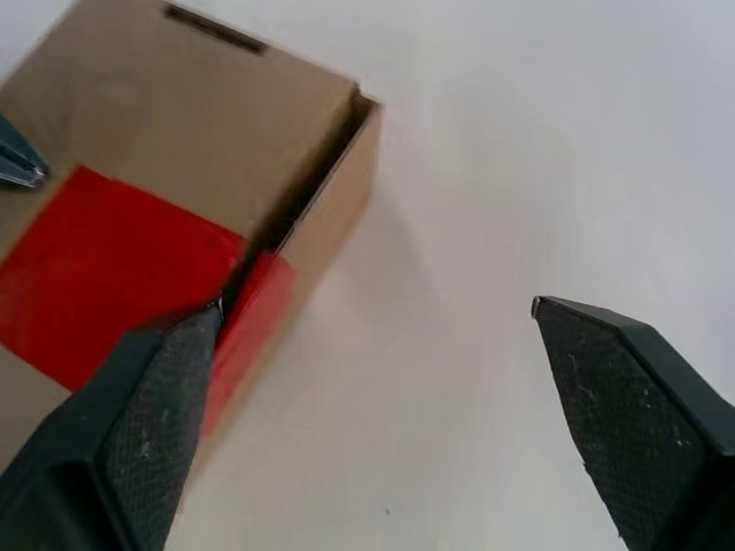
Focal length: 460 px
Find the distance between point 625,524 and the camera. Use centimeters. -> 7.0 centimeters
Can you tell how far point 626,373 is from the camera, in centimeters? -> 6.9 centimeters
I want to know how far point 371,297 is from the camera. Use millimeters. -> 157 millimeters
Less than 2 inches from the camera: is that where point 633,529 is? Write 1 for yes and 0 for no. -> 0
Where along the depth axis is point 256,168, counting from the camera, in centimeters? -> 11.4 centimeters
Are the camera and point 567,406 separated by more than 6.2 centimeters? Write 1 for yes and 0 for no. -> 1
